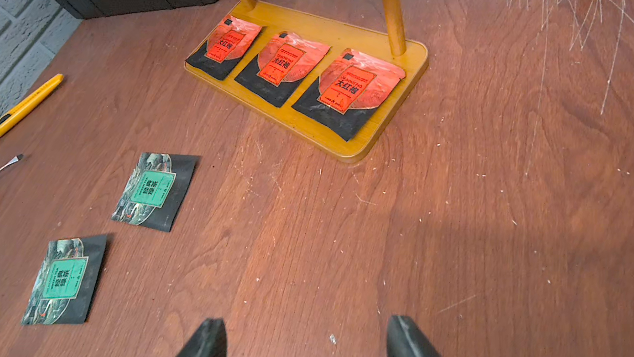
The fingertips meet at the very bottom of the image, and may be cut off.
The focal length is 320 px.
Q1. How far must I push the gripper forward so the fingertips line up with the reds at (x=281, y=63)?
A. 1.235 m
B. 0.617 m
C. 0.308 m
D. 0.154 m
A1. C

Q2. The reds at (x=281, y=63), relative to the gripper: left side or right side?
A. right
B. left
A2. B

